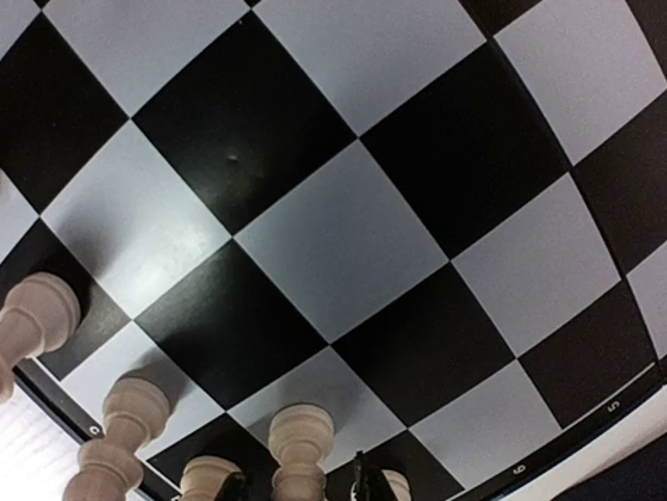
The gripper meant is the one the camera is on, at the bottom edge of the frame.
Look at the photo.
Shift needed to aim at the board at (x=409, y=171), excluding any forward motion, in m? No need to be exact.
right: 0.02, then up: 0.06
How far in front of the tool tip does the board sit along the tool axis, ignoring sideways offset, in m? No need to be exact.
0.03
